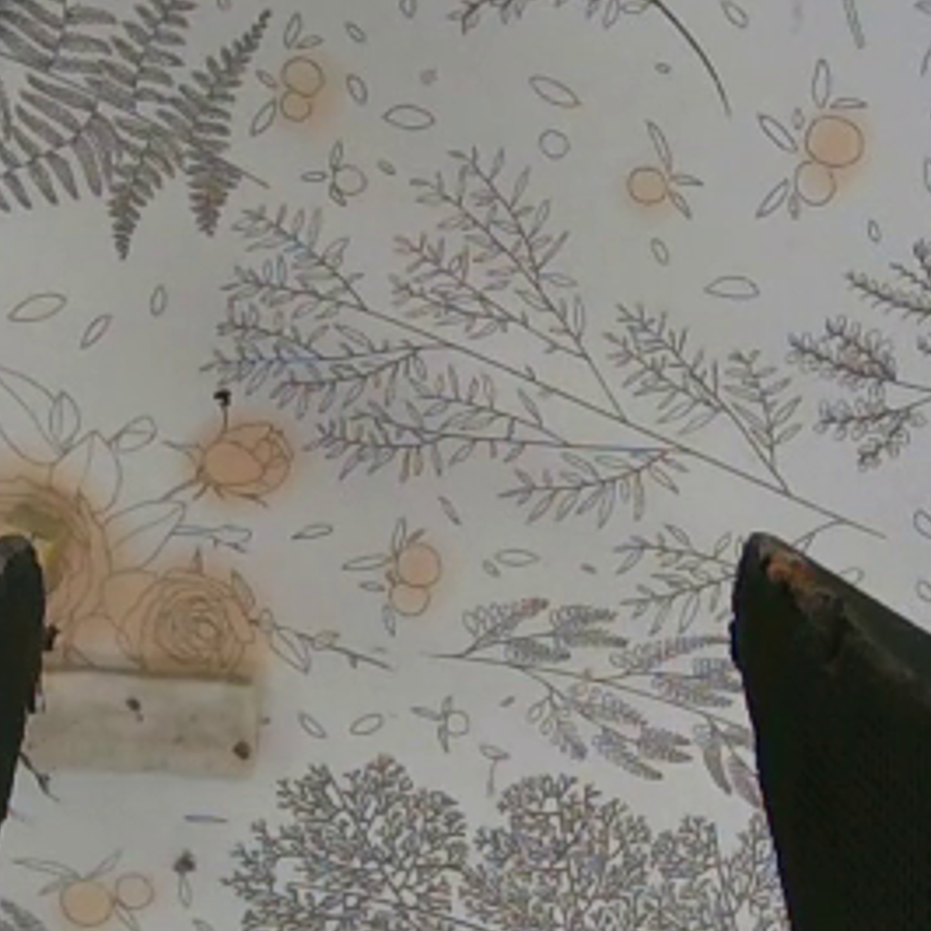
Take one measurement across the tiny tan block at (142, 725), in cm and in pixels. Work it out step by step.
Real size ≈ 2.1 cm
Opposite edges: (142, 770), (144, 672)
Size in pixels = √((144 − 142)² + (770 − 672)²) = 98 px
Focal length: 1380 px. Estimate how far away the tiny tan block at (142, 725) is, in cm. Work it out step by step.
Distance from the camera = focal length × real size / size in pixels = 1380 × 2.1 / 98 = 29.6 cm
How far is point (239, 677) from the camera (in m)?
0.306
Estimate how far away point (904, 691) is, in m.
0.099
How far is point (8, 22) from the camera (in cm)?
29.5
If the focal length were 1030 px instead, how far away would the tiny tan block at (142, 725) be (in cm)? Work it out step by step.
Distance from the camera = focal length × real size / size in pixels = 1030 × 2.1 / 98 = 22.1 cm
